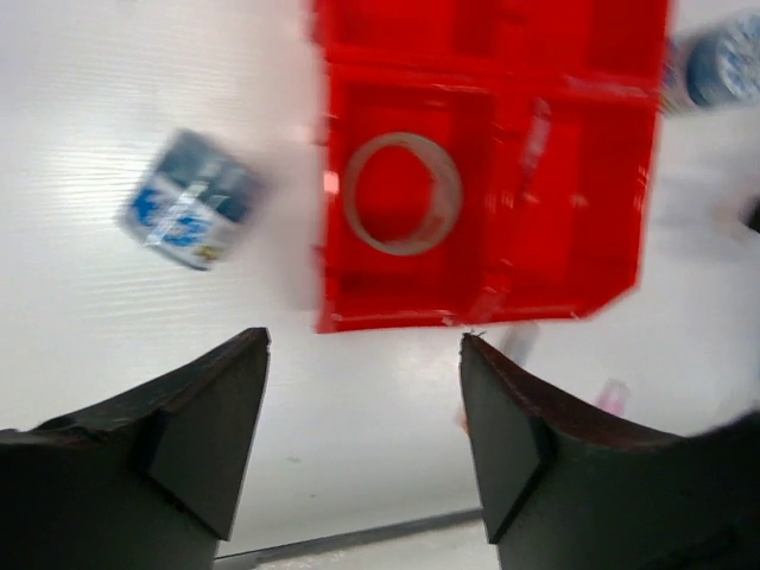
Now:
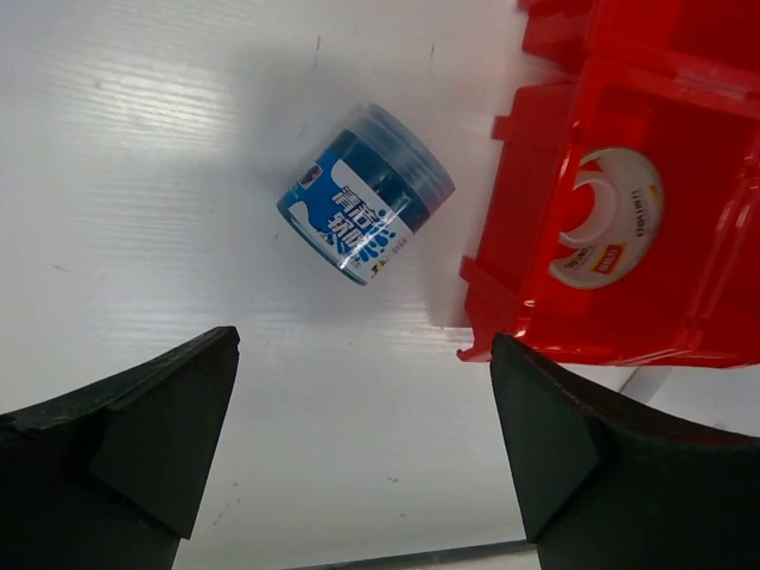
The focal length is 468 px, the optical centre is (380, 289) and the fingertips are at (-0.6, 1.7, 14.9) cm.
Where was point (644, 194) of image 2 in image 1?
[443, 169]
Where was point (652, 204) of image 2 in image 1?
[451, 176]
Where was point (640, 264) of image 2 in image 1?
[453, 228]
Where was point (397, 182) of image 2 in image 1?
[211, 185]
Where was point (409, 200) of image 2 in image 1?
[223, 197]
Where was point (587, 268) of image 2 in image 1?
[414, 239]
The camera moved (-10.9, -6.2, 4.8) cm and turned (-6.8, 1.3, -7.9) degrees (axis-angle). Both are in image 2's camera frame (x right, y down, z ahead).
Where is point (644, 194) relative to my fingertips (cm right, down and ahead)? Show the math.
Same point in image 1: (443, 169)
Lens distortion: small
With the camera's turn undone = (443, 169) rotated by (6.8, -1.3, 7.9) degrees = (455, 118)
Disparity in x = 455 - 644 = -189 px
Pixels from centre = 455 - 380 = 75 px
Depth = (focal length * move right - pixels from centre * move ahead) / disparity = (468 * (-10.9) - 75 * 4.8) / (-189) = (-5101.2 - 360) / (-189) = -5461.2 / (-189) = 28.9 cm
Right of the camera ≈ 16.5 cm
Down from the camera ≈ -5.9 cm
Offset = (right, down, depth) - fingertips = (16.5, -5.9, 28.9) - (-0.6, 1.7, 14.9) = (17.1, -7.6, 14.0) cm
Would closing now pinch that exact spot? no
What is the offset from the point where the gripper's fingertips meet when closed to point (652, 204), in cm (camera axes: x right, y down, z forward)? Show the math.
Same point in image 1: (451, 176)
Lens distortion: small
With the camera's turn undone = (451, 176) rotated by (6.8, -1.3, 7.9) degrees = (462, 127)
Disparity in x = 462 - 652 = -190 px
Pixels from centre = 462 - 380 = 82 px
Depth = (focal length * move right - pixels from centre * move ahead) / disparity = (468 * (-10.9) - 82 * 4.8) / (-190) = (-5101.2 - 393.6) / (-190) = -5494.8 / (-190) = 28.9 cm
Right of the camera ≈ 17.0 cm
Down from the camera ≈ -5.3 cm
Offset = (right, down, depth) - fingertips = (17.0, -5.3, 28.9) - (-0.6, 1.7, 14.9) = (17.6, -7.0, 14.0) cm
Would closing now pinch that exact spot? no
